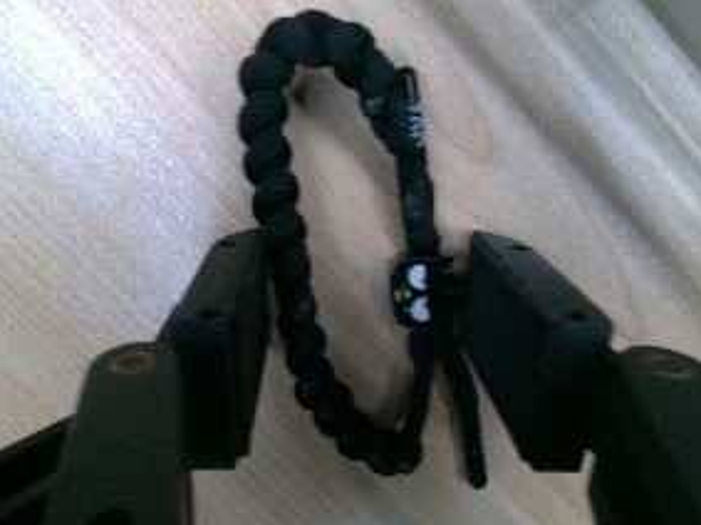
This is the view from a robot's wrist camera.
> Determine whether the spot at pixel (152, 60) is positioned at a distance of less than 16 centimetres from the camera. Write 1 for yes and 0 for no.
1
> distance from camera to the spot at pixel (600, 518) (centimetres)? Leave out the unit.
6.8
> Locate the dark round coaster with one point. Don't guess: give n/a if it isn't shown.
n/a
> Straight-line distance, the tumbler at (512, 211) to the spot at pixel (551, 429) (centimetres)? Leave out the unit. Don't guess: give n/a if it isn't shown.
n/a
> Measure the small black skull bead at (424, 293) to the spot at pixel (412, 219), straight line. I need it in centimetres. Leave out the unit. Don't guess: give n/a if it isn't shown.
1.7
